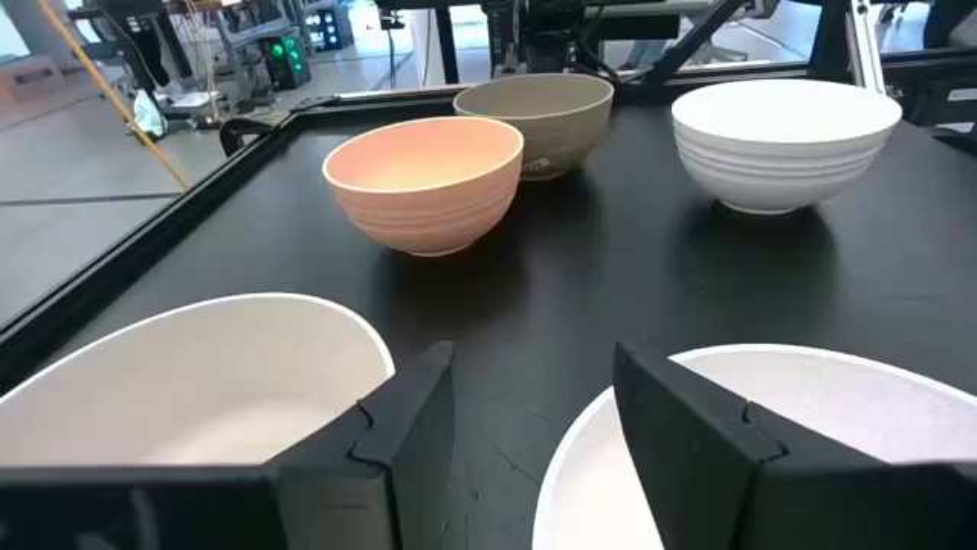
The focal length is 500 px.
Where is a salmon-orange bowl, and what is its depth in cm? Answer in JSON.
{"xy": [402, 203], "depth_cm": 31.6}
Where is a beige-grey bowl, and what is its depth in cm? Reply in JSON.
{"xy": [530, 100], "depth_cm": 54.3}
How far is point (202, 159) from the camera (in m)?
3.46
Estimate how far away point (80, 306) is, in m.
0.38
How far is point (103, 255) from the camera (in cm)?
42.0
